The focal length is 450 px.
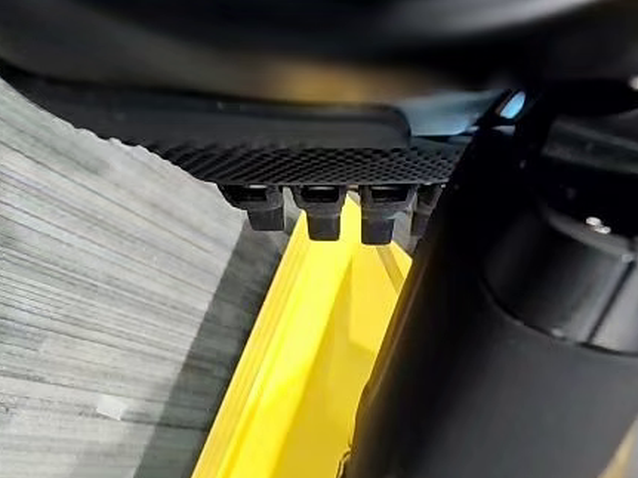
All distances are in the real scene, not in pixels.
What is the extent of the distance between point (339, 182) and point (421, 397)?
0.06 metres

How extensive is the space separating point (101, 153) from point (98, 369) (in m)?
0.29

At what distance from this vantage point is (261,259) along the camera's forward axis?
815 mm

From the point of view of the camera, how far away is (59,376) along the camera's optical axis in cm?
59.7

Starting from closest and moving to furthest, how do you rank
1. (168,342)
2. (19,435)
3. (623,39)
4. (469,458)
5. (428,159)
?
(623,39), (469,458), (428,159), (19,435), (168,342)

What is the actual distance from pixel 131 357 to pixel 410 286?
0.67m

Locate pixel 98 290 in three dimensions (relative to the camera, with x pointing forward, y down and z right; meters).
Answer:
(0.618, 0.070, -0.291)

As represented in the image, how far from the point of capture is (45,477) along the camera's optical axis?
596 mm

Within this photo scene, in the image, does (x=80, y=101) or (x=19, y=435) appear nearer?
(x=80, y=101)

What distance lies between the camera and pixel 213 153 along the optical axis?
0.09 meters

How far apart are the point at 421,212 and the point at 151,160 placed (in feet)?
1.82

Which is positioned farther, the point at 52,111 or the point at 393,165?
the point at 393,165

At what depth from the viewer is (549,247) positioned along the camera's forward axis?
5.5cm

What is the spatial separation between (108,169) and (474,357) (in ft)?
2.06

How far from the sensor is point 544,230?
55mm

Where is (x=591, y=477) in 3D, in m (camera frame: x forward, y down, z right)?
(0.069, 0.040, 0.046)

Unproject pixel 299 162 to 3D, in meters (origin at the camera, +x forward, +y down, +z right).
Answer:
(0.097, -0.016, -0.004)

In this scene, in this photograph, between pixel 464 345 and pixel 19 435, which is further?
pixel 19 435

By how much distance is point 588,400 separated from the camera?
0.06 m

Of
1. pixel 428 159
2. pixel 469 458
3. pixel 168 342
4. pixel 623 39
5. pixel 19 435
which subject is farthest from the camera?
pixel 168 342

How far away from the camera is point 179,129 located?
71 mm

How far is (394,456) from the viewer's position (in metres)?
0.08

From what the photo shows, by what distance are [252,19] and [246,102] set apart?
0.050ft
